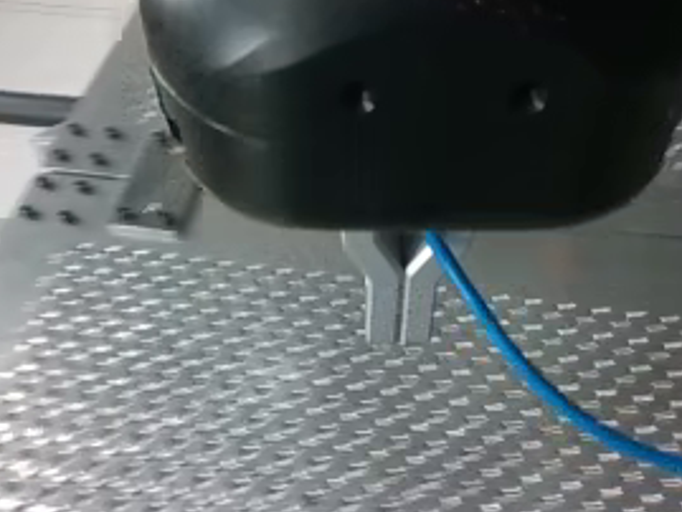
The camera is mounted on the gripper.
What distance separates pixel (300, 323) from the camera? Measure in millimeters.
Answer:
~476 mm
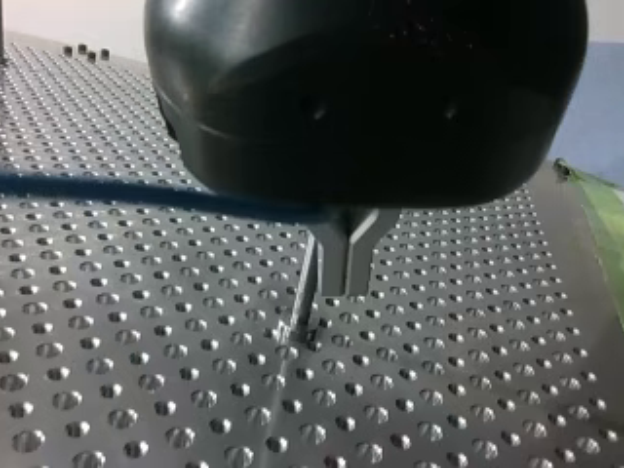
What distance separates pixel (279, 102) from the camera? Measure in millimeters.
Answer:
~79 mm
